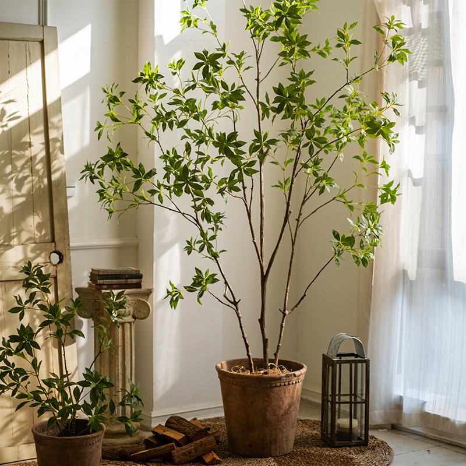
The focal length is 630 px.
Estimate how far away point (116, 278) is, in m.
3.137
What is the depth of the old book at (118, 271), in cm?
314.1
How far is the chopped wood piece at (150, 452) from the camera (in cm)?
288.3
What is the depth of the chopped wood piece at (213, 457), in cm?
285.4
